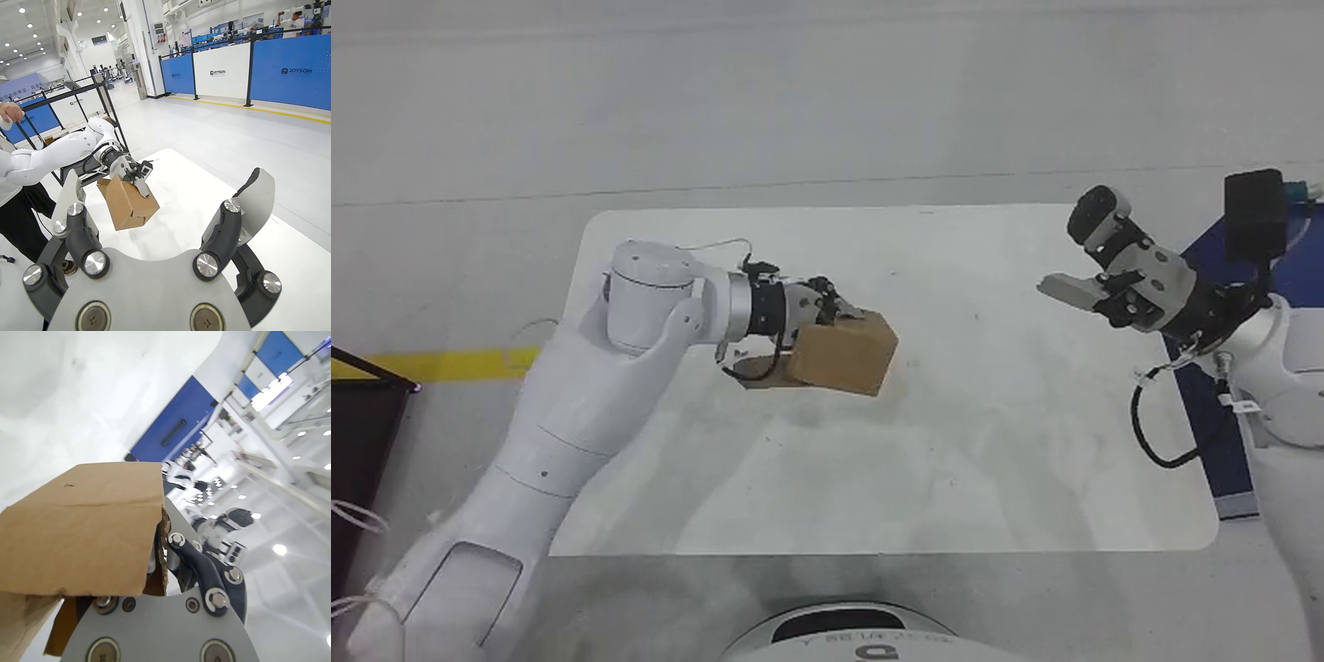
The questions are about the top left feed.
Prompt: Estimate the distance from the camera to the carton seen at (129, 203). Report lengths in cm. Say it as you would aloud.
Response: thirty centimetres

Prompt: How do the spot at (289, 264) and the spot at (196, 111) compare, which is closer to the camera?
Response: the spot at (289, 264)

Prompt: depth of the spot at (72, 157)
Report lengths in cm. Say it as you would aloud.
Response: forty-two centimetres

